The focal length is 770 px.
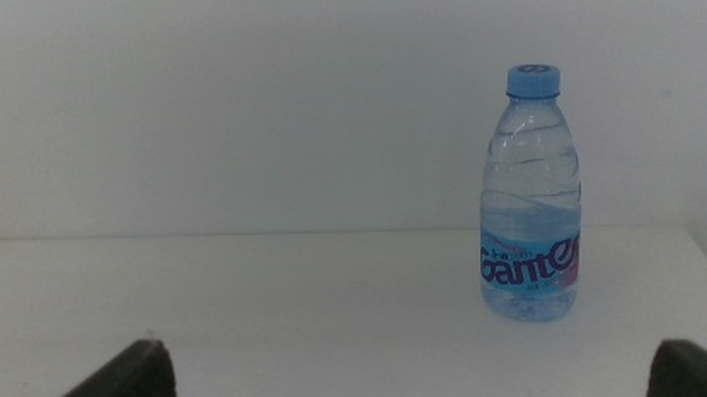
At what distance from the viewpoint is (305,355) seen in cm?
48.9

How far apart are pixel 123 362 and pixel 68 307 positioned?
486 millimetres

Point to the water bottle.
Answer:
(532, 201)

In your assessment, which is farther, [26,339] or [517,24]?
[517,24]

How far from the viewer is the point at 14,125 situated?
64.6 centimetres

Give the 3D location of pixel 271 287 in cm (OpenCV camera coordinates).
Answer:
(-6.1, 6.6, 57.4)

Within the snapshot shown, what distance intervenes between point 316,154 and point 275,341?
18.3 centimetres

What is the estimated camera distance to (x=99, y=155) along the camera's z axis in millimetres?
651

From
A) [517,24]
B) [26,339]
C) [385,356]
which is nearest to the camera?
[385,356]

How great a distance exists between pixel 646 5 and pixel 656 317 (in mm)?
228

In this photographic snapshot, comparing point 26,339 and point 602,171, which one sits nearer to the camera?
point 26,339

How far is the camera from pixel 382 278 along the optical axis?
0.577 meters

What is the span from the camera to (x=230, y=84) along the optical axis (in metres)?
0.615

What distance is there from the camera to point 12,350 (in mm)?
511

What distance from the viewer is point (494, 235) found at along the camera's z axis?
490 mm

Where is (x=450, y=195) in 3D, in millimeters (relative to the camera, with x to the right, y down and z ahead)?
(81, -3, 637)

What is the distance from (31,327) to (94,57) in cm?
21.6

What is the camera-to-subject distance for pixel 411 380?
45.8cm
